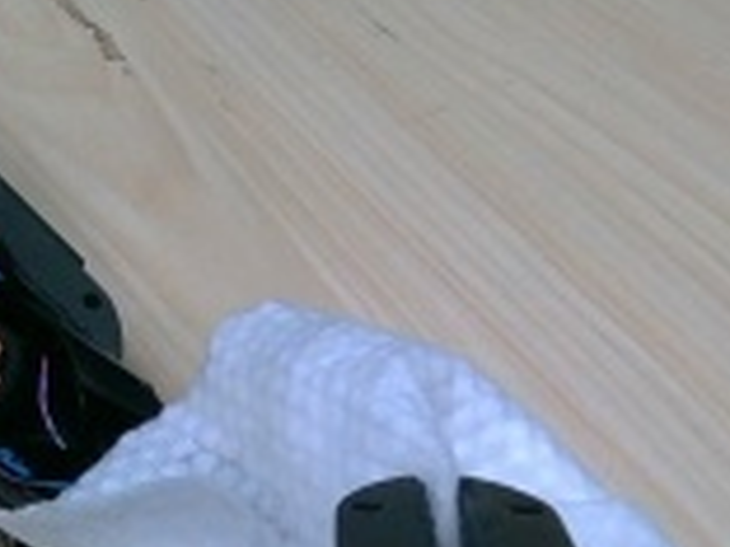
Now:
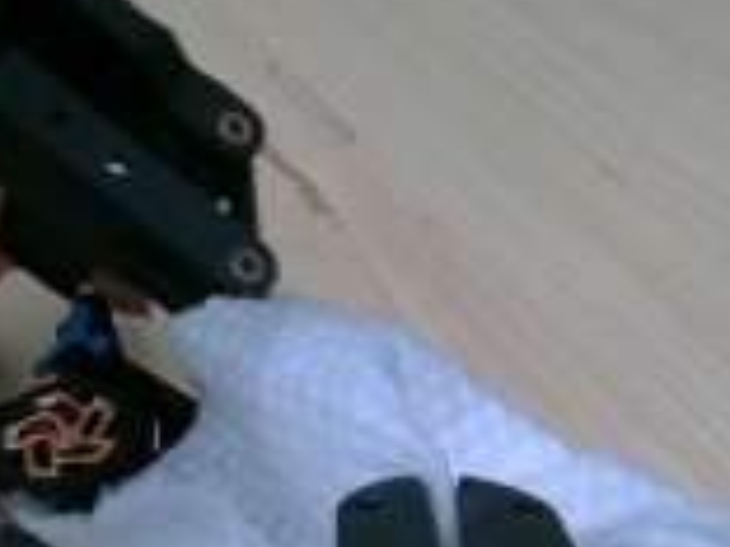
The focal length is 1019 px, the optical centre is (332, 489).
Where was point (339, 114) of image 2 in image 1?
out of view
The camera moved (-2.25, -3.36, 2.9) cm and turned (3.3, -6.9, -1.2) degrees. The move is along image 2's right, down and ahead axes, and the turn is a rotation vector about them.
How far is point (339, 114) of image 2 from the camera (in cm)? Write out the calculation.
In image 1: out of view, so can't triangulate
Depth by eye: about 31.8 cm
